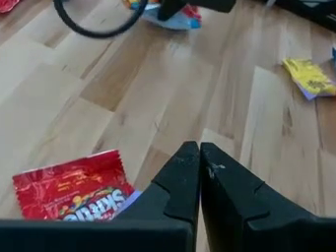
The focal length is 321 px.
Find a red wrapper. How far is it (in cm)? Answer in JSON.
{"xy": [73, 194], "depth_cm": 23.7}
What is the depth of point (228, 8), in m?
0.319
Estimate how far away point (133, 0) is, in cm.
43.5
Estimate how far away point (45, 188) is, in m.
0.236
